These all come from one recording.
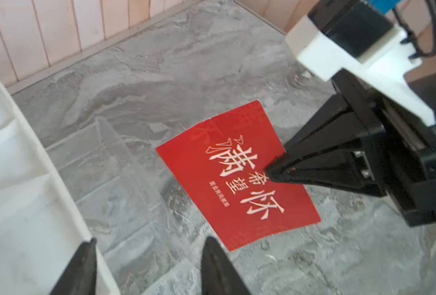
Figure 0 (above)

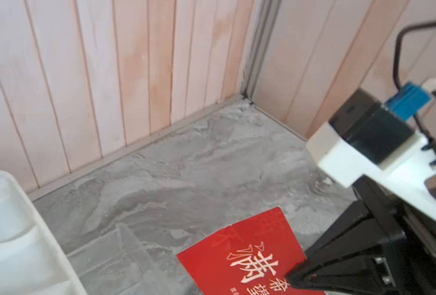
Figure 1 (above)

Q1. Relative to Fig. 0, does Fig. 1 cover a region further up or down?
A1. Up.

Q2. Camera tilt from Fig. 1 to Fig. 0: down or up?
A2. Down.

